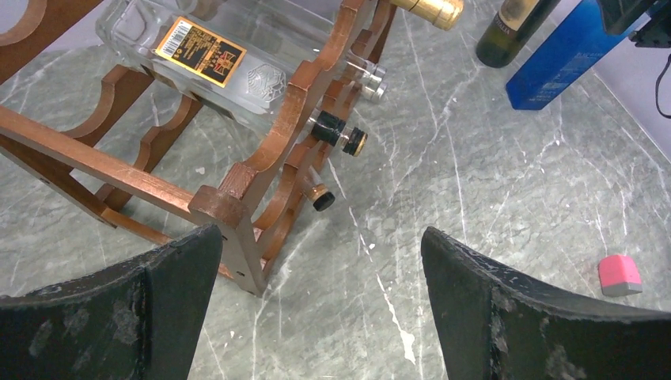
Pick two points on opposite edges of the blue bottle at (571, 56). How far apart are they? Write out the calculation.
Physical size ≈ 7.7 cm
Endpoints: (551, 33), (584, 71)
Apparent size = √((584 − 551)² + (71 − 33)²) = 50 px
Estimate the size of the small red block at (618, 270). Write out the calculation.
Physical size ≈ 5.5 cm
Endpoints: (616, 255), (623, 296)
Apparent size = √((623 − 616)² + (296 − 255)²) = 42 px
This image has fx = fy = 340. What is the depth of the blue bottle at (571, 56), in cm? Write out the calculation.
Distance from the camera = focal length × physical size ÷ apparent size = 340 × 7.7 ÷ 50 = 52.4 cm
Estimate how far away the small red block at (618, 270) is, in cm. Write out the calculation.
Distance from the camera = focal length × physical size ÷ apparent size = 340 × 5.5 ÷ 42 = 44.5 cm
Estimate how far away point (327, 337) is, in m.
0.409
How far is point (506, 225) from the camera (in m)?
0.508
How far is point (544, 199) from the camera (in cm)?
53.7
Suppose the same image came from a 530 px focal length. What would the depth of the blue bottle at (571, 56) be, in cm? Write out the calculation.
Distance from the camera = focal length × physical size ÷ apparent size = 530 × 7.7 ÷ 50 = 81.6 cm
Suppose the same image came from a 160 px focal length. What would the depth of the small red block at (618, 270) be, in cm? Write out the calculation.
Distance from the camera = focal length × physical size ÷ apparent size = 160 × 5.5 ÷ 42 = 21.0 cm
